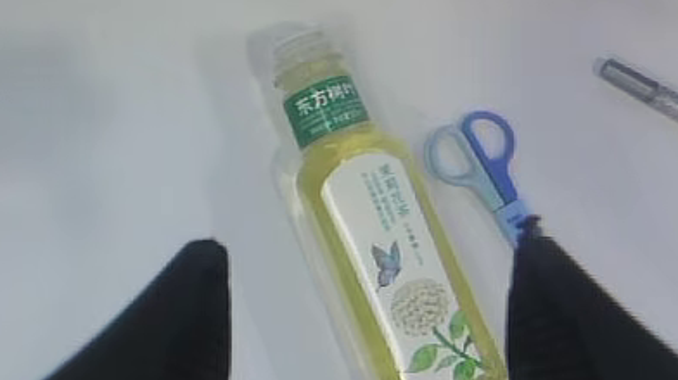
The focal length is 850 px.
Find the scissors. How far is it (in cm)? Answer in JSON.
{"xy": [486, 177], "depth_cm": 48.5}
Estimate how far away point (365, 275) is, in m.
0.412
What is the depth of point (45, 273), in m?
0.456
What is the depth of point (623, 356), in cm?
8.6
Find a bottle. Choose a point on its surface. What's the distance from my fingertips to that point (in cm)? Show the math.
Where the fingertips would meet: at (371, 298), depth ≈ 12.0 cm
Bottle: at (433, 354), depth ≈ 40.3 cm
Forward = object depth - fingertip depth = 40.3 - 12.0 = 28.3 cm
Right of the fingertips ≈ 3.4 cm
Down from the fingertips ≈ 10.1 cm
Distance = √(forward² + right² + down²) = √(28.3² + 3.4² + 10.1²) = 30.2 cm
